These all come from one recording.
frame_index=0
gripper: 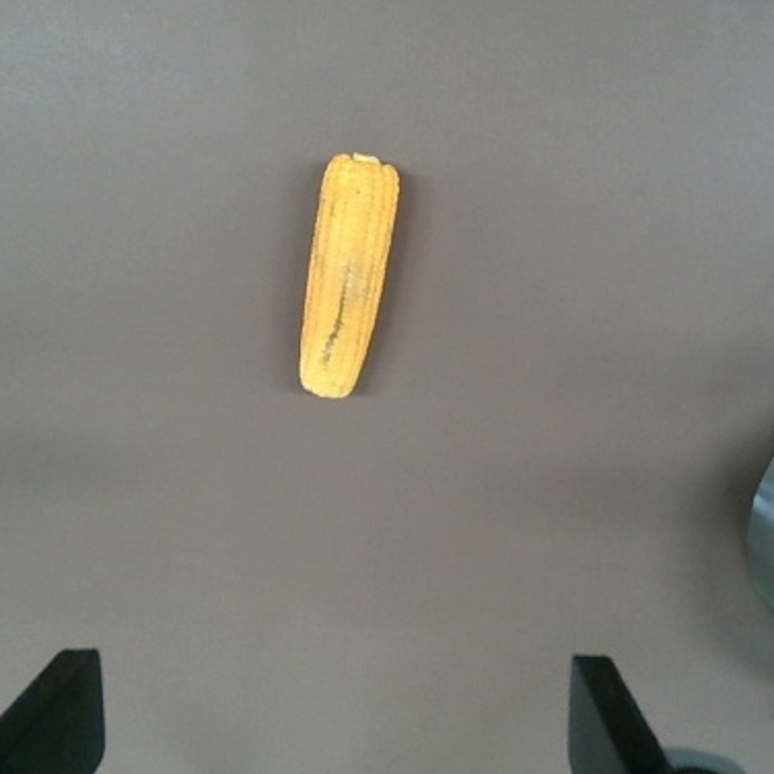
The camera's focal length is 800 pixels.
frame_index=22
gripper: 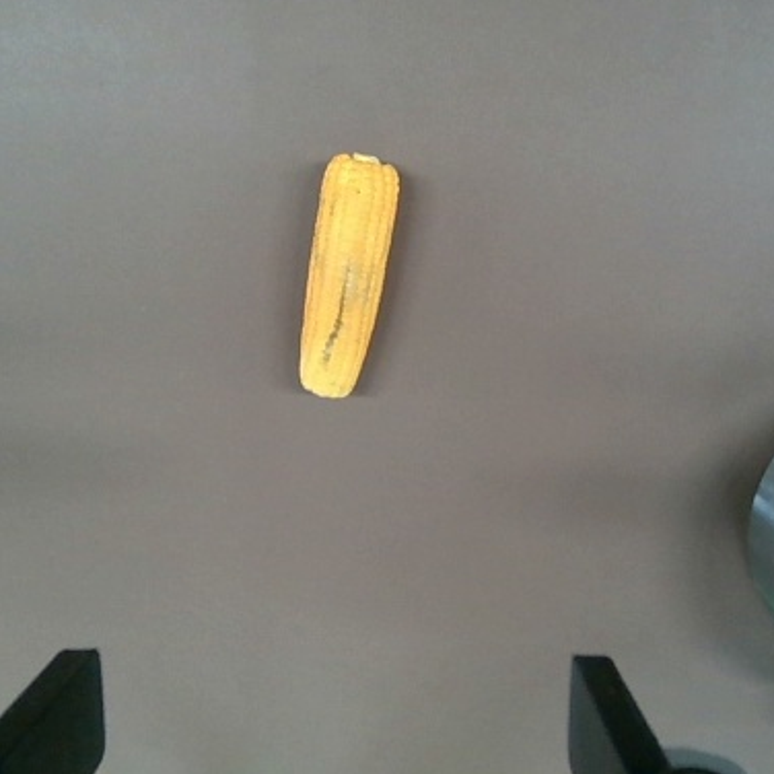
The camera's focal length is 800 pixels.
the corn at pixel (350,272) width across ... 5 cm
